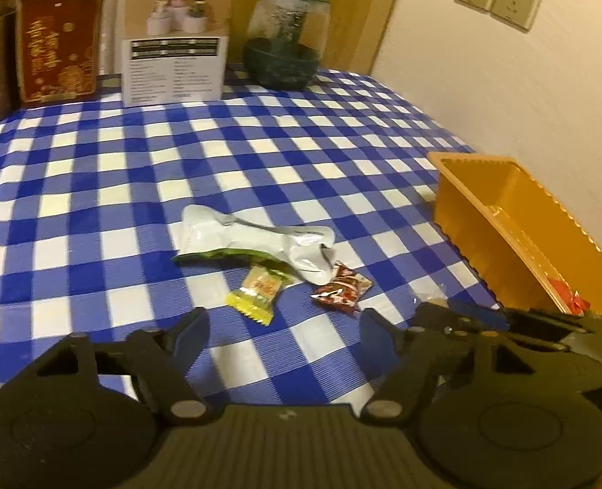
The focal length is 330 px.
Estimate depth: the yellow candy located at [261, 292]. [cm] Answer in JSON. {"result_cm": 21.6}
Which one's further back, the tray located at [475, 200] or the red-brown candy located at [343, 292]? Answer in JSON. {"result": "tray"}
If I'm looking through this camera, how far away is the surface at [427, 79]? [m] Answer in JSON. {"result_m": 0.575}
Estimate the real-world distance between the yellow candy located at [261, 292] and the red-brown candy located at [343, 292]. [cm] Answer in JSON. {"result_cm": 5.5}
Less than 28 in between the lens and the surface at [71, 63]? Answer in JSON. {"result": true}
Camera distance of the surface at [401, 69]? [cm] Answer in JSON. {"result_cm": 62.1}
